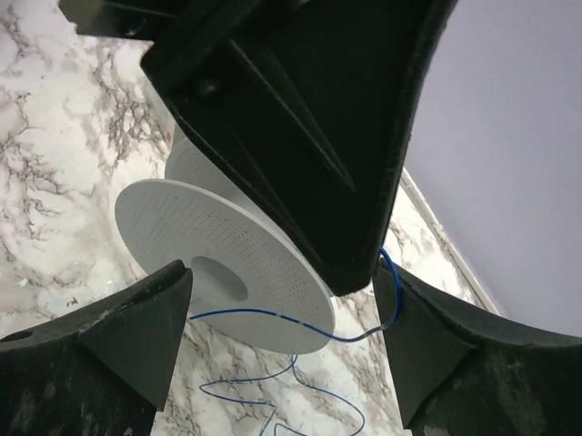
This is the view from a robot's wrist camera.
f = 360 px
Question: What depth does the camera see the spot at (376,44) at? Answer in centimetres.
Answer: The camera is 7.9 cm from the spot at (376,44).

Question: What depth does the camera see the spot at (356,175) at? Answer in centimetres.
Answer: The camera is 9.4 cm from the spot at (356,175).

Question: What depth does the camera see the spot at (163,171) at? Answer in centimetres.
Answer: The camera is 43.9 cm from the spot at (163,171).

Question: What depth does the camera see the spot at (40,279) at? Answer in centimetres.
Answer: The camera is 32.8 cm from the spot at (40,279).

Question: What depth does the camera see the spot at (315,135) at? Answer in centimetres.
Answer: The camera is 9.0 cm from the spot at (315,135).

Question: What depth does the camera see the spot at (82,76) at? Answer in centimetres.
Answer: The camera is 46.4 cm from the spot at (82,76).

